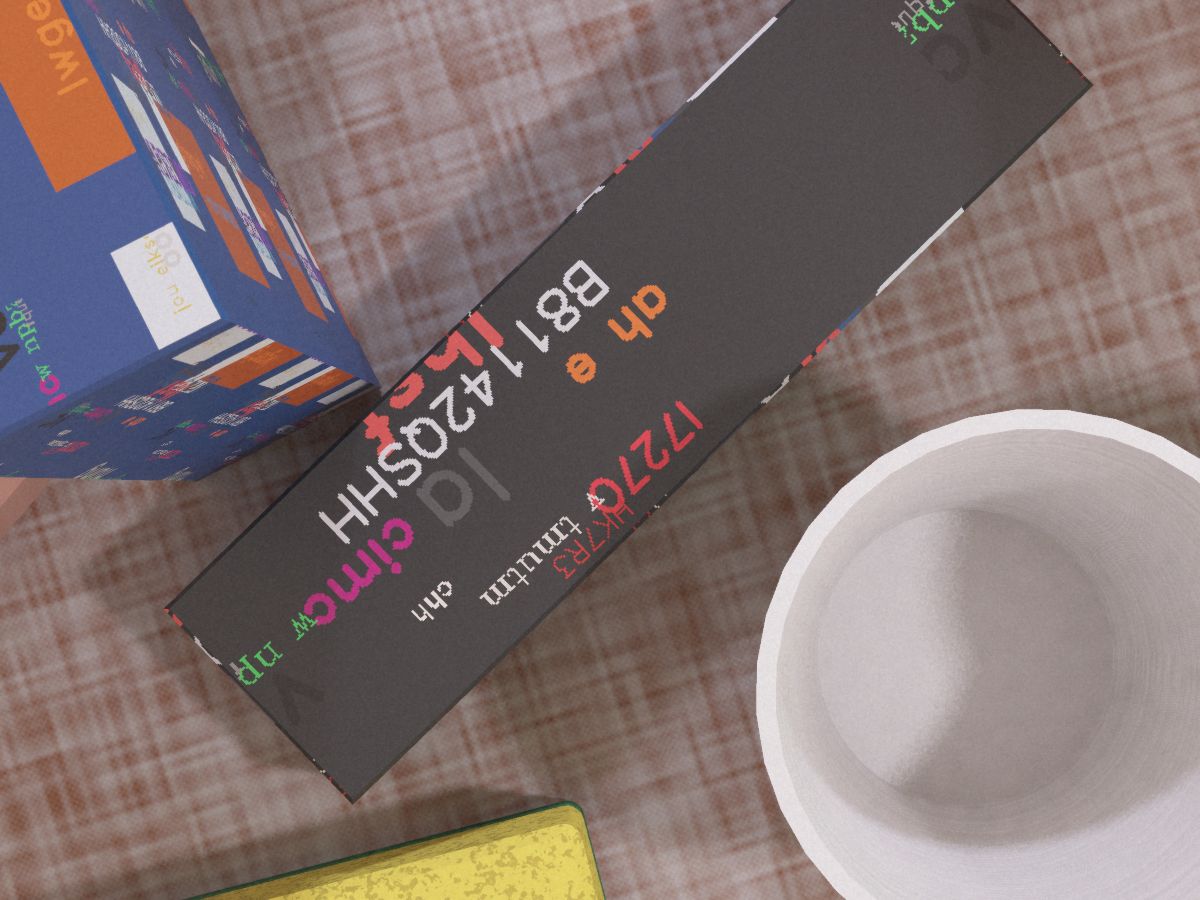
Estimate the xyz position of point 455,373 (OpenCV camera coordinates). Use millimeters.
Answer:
(-25, -13, 422)

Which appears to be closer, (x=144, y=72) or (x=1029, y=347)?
(x=144, y=72)

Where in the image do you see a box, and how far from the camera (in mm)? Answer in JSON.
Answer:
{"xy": [616, 364], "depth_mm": 421}

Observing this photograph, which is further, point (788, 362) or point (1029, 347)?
point (1029, 347)

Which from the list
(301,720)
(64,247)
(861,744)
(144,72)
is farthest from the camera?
(861,744)

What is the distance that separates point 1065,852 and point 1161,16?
15.9cm

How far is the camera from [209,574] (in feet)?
1.382

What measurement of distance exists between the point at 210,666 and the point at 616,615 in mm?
77

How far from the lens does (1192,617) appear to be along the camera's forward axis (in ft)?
1.347

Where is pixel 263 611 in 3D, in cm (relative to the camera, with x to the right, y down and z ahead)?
(-5.9, 2.8, 42.1)

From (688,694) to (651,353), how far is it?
7.2 centimetres

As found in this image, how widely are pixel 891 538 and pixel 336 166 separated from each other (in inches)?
4.95

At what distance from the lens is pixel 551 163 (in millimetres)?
457

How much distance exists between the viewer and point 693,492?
1.496 ft

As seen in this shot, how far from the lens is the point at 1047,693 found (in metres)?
0.451

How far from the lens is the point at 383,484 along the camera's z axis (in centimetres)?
42.1

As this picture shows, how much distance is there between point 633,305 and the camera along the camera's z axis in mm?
422

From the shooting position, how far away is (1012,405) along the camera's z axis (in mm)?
456
